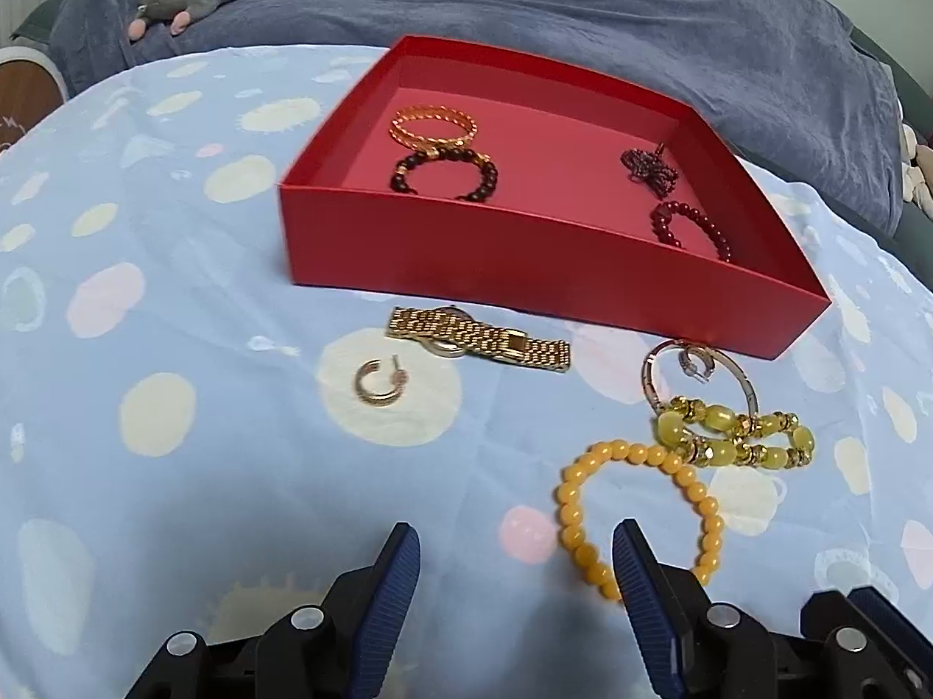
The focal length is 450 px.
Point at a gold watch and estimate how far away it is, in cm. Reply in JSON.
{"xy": [448, 332], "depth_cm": 16.7}
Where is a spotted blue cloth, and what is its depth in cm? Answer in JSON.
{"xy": [158, 449], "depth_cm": 11.9}
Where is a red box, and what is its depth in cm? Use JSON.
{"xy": [563, 240], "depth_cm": 15.3}
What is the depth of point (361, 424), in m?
0.145
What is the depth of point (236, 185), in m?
0.192
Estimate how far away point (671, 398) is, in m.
0.185
